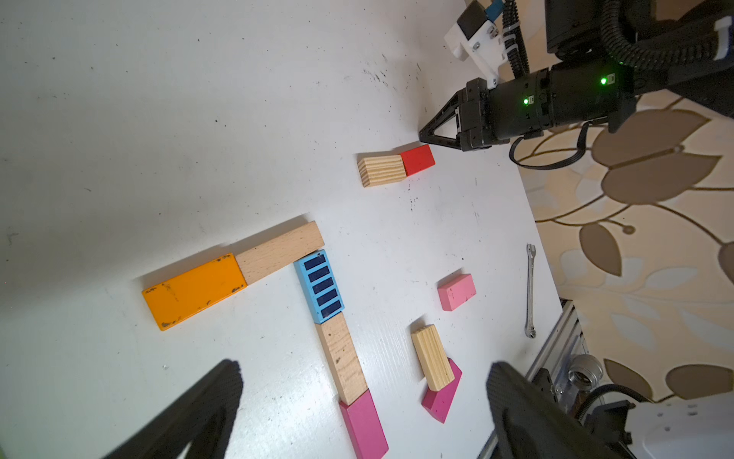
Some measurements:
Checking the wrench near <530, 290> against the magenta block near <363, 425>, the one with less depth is the magenta block.
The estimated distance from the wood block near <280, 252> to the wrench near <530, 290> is 18.3 inches.
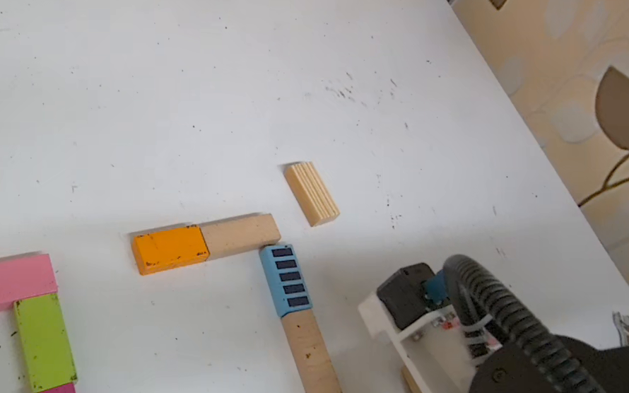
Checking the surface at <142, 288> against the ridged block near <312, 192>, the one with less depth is the surface at <142, 288>.
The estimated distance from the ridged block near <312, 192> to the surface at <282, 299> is 4.5 inches.
